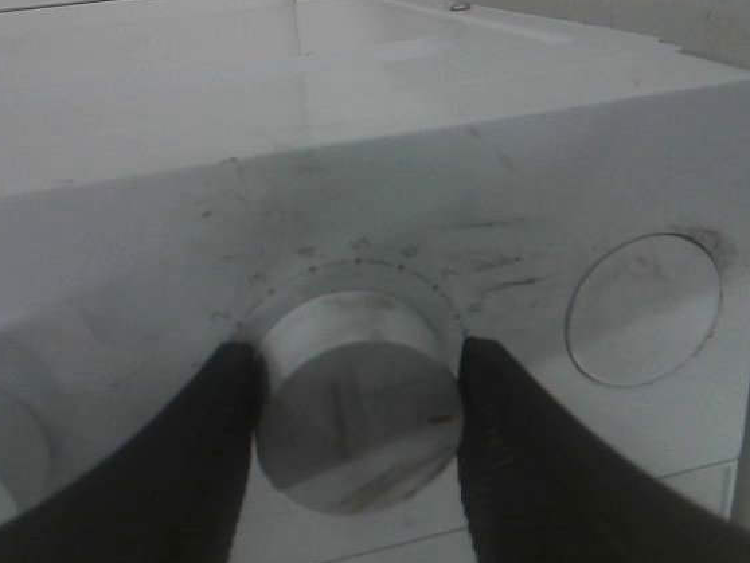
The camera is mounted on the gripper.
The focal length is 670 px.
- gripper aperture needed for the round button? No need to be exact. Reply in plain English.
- Width-wise, the round button comes in at 4 centimeters.
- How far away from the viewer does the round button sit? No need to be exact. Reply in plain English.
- From the lens, the round button is about 14 centimeters away.
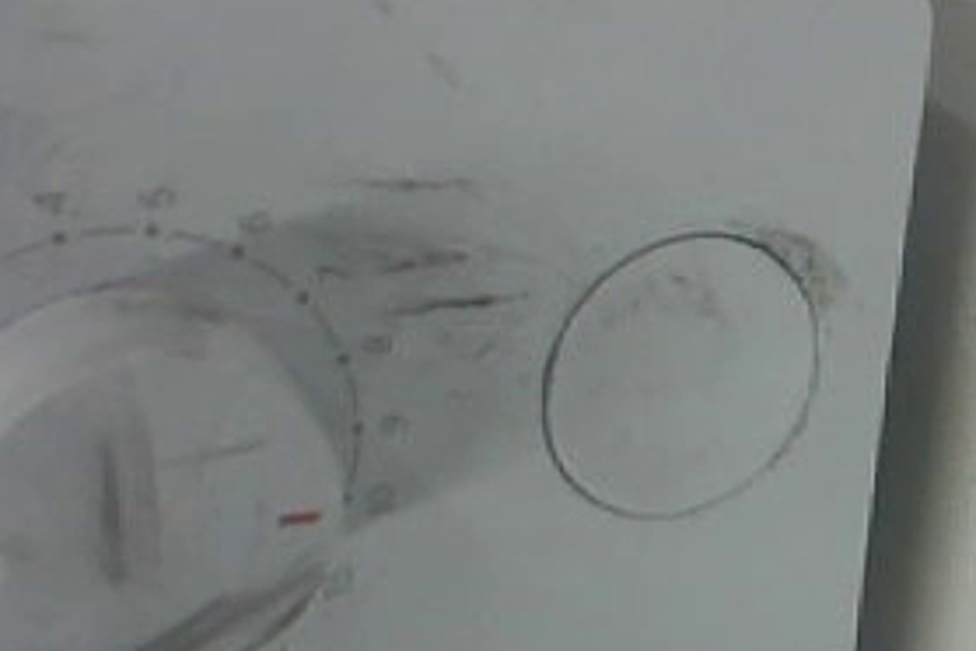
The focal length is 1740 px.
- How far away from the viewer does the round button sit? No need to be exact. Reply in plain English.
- From the lens, the round button is about 20 centimeters away.
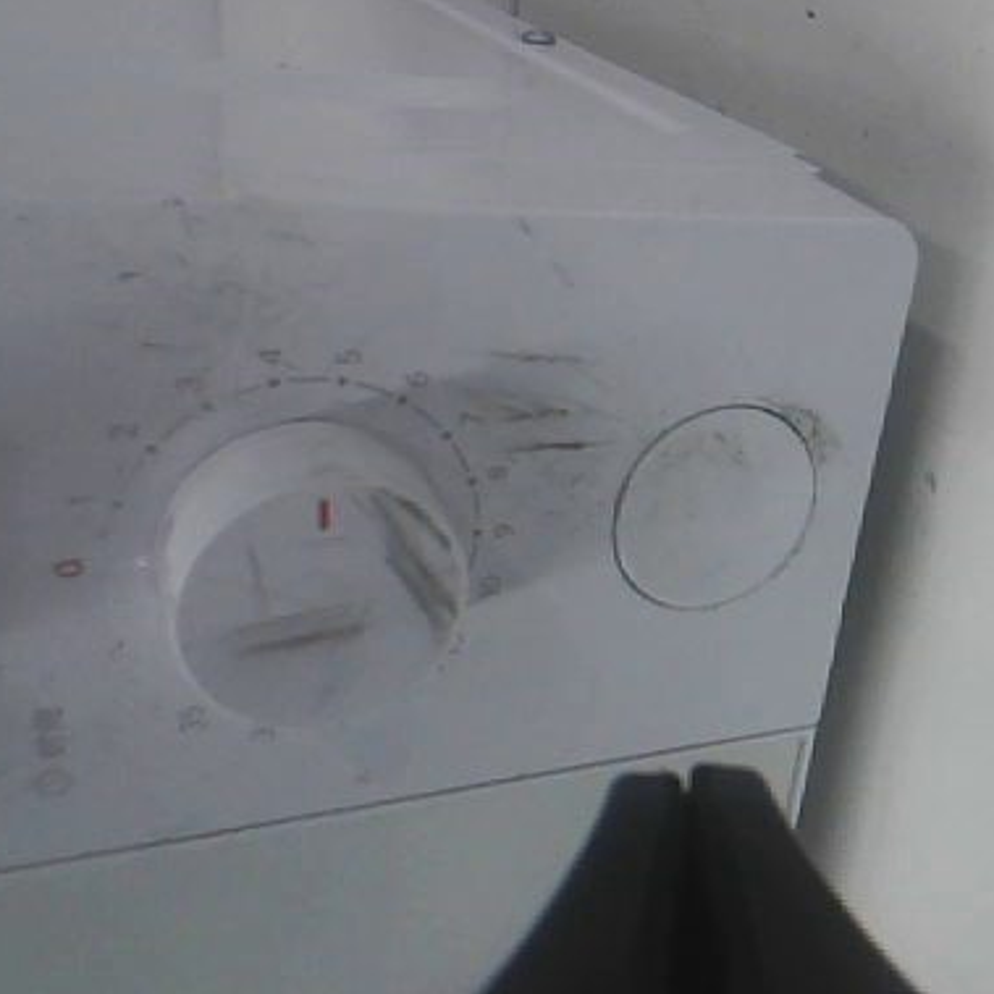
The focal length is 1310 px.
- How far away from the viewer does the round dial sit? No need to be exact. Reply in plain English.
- From the lens, the round dial is about 16 centimeters away.
